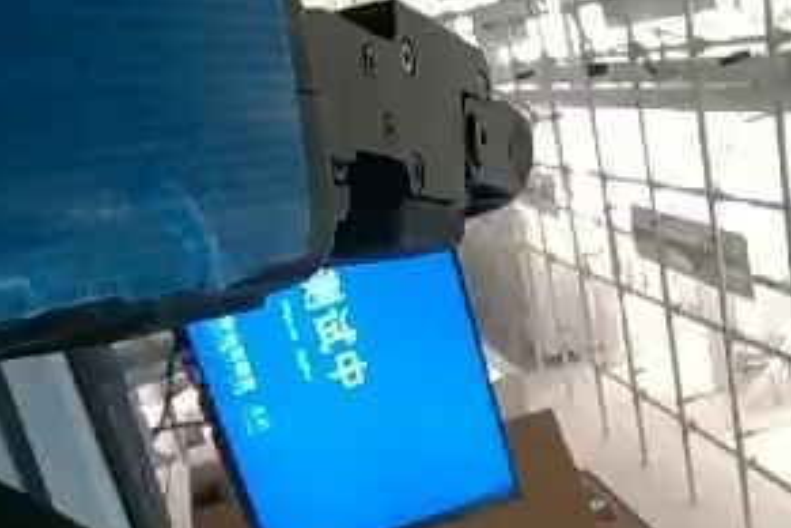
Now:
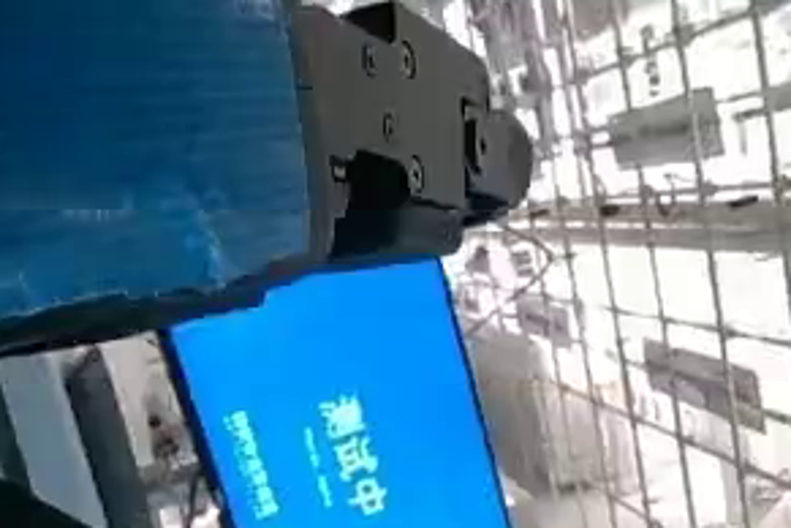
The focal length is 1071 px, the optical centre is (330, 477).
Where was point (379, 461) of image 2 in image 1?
[358, 333]
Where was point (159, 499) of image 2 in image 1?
[137, 377]
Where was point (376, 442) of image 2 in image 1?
[355, 314]
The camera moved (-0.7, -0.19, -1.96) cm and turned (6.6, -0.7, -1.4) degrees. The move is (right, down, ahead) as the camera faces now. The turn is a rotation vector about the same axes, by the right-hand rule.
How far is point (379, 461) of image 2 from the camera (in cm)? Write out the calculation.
Same point in image 1: (358, 333)
Lens distortion: small
Without the rotation = (358, 333) rotated by (-6.6, 0.7, 1.4) degrees = (373, 458)
Disparity in x = 373 - 379 = -6 px, too small to triangulate
Estimated depth: about 129.3 cm
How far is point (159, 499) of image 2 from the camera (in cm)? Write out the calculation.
Same point in image 1: (137, 377)
Lens distortion: small
Without the rotation = (137, 377) rotated by (-6.6, 0.7, 1.4) degrees = (152, 496)
Disparity in x = 152 - 159 = -7 px, too small to triangulate
Estimated depth: about 133.3 cm
